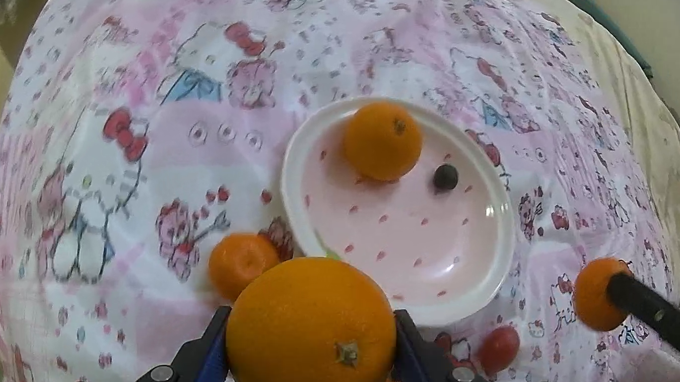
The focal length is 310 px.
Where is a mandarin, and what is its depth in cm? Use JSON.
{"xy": [243, 266], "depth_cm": 17.3}
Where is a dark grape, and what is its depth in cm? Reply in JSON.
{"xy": [445, 177], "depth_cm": 25.0}
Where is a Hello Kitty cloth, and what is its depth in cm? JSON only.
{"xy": [111, 166], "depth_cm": 18.2}
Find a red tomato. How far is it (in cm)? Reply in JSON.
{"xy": [499, 349], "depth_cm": 19.3}
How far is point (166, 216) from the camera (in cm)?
19.3
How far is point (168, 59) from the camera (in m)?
0.23
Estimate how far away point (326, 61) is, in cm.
26.5
